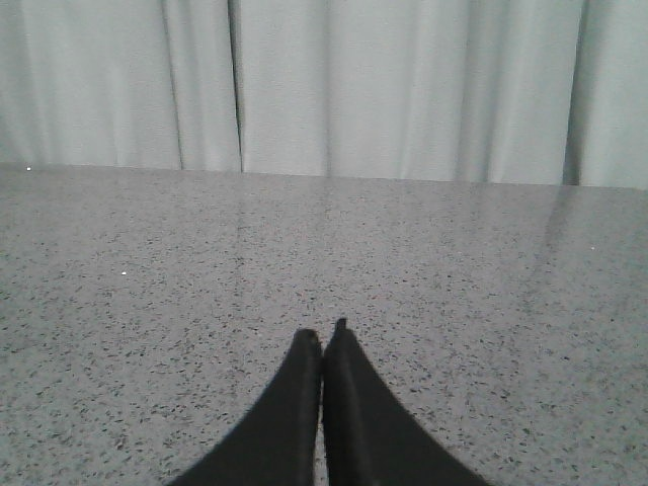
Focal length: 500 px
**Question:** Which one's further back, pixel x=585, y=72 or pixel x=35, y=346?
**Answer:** Pixel x=585, y=72.

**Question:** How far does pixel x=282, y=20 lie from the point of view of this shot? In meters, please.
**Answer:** 0.538 meters.

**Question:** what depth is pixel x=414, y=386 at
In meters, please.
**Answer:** 0.257 meters.

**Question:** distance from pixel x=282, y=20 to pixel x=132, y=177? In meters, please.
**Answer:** 0.240 meters.

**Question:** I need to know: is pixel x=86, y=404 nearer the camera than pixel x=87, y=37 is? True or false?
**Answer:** True.

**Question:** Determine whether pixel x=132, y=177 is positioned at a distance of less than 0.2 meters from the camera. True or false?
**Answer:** False.

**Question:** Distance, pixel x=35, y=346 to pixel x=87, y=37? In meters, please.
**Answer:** 0.393 meters.

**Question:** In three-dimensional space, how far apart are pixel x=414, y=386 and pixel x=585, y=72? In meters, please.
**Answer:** 0.501 meters.

